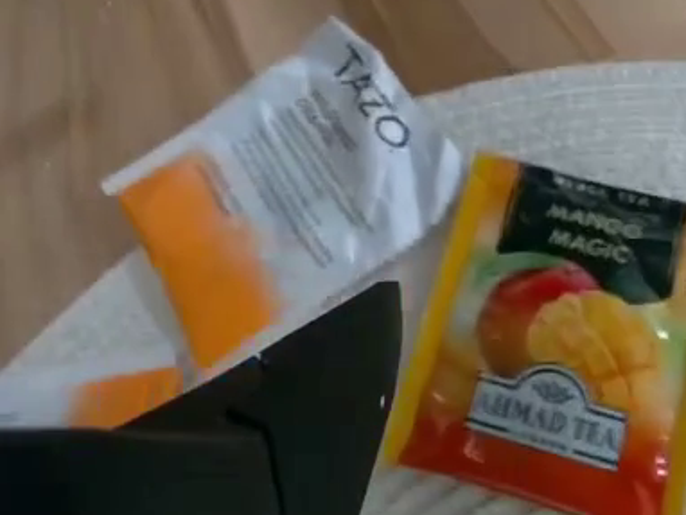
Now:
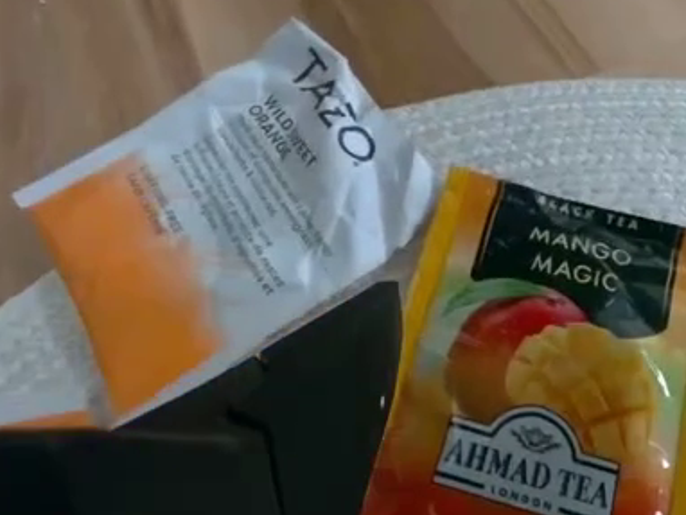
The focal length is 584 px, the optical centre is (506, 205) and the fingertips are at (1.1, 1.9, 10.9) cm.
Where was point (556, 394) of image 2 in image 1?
[571, 353]
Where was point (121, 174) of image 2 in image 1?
[189, 164]
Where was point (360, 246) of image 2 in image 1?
[398, 224]
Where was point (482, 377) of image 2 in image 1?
[506, 338]
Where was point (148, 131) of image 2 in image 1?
[209, 125]
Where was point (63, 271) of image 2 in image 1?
[148, 248]
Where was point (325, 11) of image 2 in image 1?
[359, 2]
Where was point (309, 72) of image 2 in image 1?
[348, 67]
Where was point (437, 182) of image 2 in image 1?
[464, 165]
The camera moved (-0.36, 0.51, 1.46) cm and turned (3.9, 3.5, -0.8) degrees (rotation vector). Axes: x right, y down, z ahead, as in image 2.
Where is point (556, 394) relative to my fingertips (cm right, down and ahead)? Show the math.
In image 1: (571, 353)
Lens distortion: small
Corrected for the turn = (571, 353) rotated by (-3.9, -3.5, 0.8) degrees = (534, 396)
Shift in x = 534 − 556 = -22 px
Pixels from centre = 534 − 506 = 28 px
Depth = (focal length × move right − pixels from centre × move ahead) / shift = (584 × (-0.36) − 28 × 1.46) / (-22) = (-210.24 − 40.88) / (-22) = -251.12 / (-22) = 11.4 cm
Right of the camera = (x − centre x) × depth / focal length = (556 − 506) × 11.4 / 584 = 1.0 cm
Down from the camera = (y − centre y) × depth / focal length = (394 − 205) × 11.4 / 584 = 3.7 cm
From the fingertips = (right, down, depth) − fingertips = (1.0, 3.7, 11.4) − (1.1, 1.9, 10.9) = (-0.1, 1.8, 0.5) cm
Would the fingertips close on that exact spot? no
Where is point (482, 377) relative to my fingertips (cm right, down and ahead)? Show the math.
In image 1: (506, 338)
Lens distortion: small
Corrected for the turn = (506, 338) rotated by (-3.9, -3.5, 0.8) degrees = (468, 381)
Shift in x = 468 − 482 = -14 px
Pixels from centre = 468 − 506 = -38 px
Depth = (focal length × move right − pixels from centre × move ahead) / shift = (584 × (-0.36) − (-38) × 1.46) / (-14) = (-210.24 − (-55.48)) / (-14) = -154.76 / (-14) = 11.1 cm
Right of the camera = (x − centre x) × depth / focal length = (482 − 506) × 11.1 / 584 = -0.5 cm
Down from the camera = (y − centre y) × depth / focal length = (377 − 205) × 11.1 / 584 = 3.3 cm
From the fingertips = (right, down, depth) − fingertips = (-0.5, 3.3, 11.1) − (1.1, 1.9, 10.9) = (-1.6, 1.4, 0.2) cm
Would the fingertips close on that exact spot? maybe
